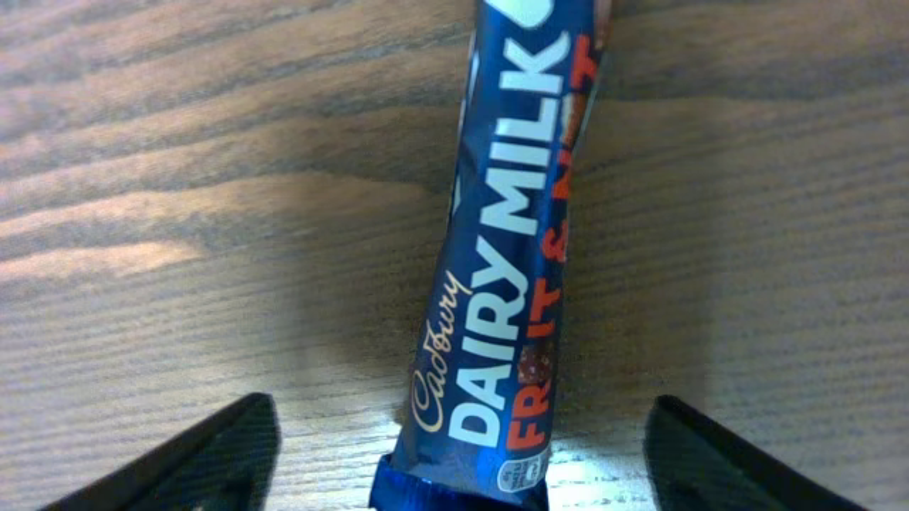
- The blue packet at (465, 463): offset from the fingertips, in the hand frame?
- 0.002 m right / 0.004 m down / 0.008 m back
